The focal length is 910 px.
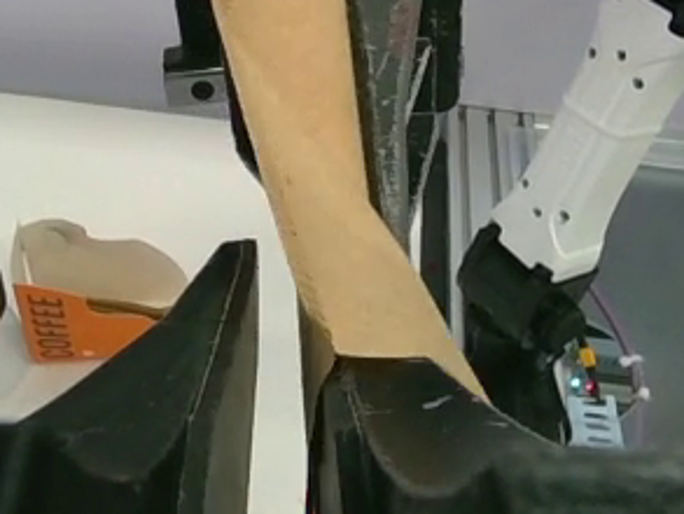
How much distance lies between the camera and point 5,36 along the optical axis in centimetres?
93.0

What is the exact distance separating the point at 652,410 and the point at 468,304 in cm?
16.3

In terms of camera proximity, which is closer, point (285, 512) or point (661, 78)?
point (661, 78)

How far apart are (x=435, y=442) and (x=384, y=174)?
0.348 ft

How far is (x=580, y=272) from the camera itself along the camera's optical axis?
0.635 metres

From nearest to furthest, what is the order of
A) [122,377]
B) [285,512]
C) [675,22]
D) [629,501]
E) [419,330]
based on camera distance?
[629,501]
[122,377]
[419,330]
[675,22]
[285,512]

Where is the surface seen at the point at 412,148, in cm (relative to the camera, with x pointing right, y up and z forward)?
(1.7, 2.7, 22.2)

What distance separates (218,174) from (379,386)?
801 millimetres

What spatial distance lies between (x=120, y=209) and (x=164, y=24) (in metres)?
0.210

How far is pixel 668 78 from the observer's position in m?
0.536

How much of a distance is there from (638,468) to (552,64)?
0.937m

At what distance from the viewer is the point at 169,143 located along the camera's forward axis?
0.897 metres

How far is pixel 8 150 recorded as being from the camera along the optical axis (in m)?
0.867

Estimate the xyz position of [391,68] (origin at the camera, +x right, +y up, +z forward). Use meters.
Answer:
(0.010, 0.038, 0.181)

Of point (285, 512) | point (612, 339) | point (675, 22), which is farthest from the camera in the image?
point (612, 339)

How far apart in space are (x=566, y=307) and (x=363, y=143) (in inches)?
19.28

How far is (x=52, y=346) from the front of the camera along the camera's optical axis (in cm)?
69.2

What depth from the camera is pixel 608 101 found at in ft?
1.824

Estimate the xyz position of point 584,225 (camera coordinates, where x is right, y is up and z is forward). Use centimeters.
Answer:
(15.7, 2.2, 61.0)

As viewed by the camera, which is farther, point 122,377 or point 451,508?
point 122,377

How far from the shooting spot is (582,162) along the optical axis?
582mm

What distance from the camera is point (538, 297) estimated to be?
24.87 inches

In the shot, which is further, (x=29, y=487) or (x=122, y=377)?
(x=122, y=377)
